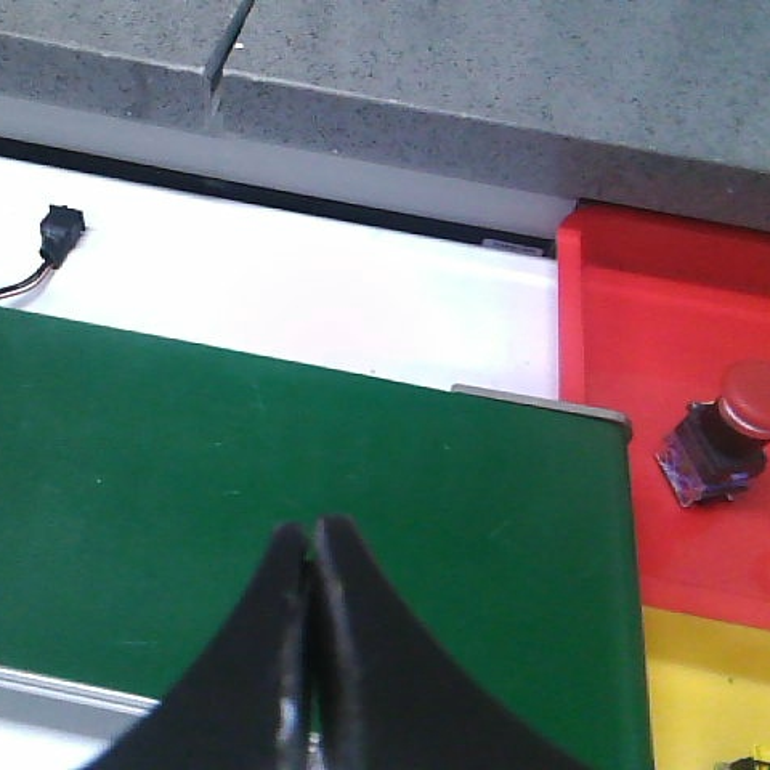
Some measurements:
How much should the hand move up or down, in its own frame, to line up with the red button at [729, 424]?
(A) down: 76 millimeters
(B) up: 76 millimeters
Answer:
(A)
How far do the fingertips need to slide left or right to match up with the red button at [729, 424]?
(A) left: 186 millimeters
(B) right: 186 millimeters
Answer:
(B)
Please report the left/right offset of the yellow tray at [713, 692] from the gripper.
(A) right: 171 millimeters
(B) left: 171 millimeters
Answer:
(A)
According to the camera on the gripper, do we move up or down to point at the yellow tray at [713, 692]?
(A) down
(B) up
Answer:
(A)
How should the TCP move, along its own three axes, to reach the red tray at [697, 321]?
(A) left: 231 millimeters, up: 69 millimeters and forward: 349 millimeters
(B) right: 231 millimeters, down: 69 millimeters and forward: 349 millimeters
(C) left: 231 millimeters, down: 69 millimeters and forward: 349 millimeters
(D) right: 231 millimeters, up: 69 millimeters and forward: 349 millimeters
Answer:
(B)
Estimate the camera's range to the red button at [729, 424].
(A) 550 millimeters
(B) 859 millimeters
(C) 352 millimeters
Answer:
(C)
